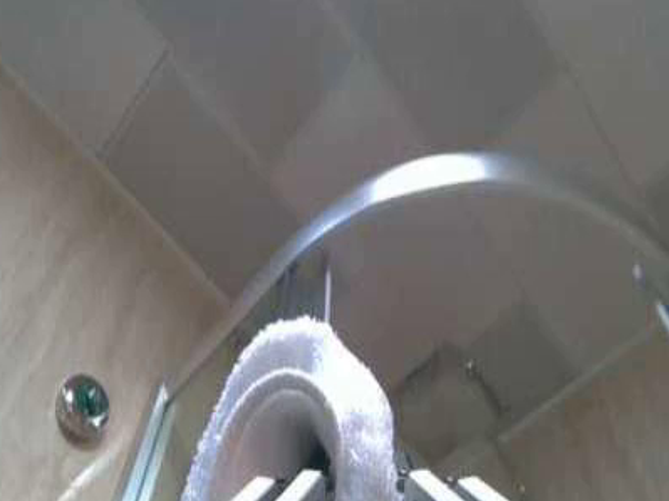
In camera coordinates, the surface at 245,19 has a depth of 1104 millimetres.
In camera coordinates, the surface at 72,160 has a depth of 1190 millimetres.
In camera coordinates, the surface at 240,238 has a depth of 1285 millimetres.
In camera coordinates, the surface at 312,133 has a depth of 1187 millimetres.
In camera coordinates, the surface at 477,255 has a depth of 1268 millimetres.
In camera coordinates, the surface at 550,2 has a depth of 1072 millimetres.
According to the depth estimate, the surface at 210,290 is 1334 millimetres from the camera.
